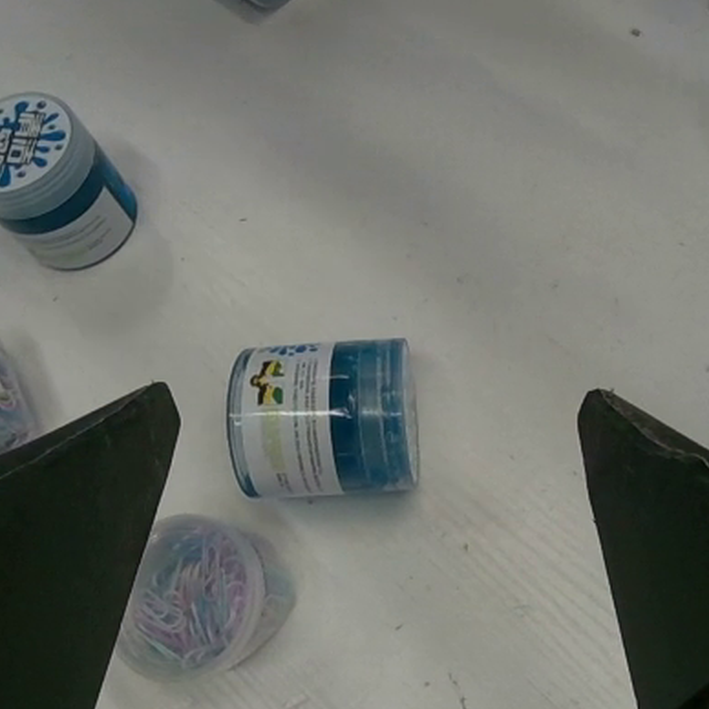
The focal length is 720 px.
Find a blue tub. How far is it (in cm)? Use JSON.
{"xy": [326, 415], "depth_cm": 27.6}
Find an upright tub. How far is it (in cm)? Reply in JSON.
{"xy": [44, 179], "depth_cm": 33.5}
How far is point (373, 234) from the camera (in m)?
0.384
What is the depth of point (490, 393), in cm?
34.0
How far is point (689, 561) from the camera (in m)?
0.095
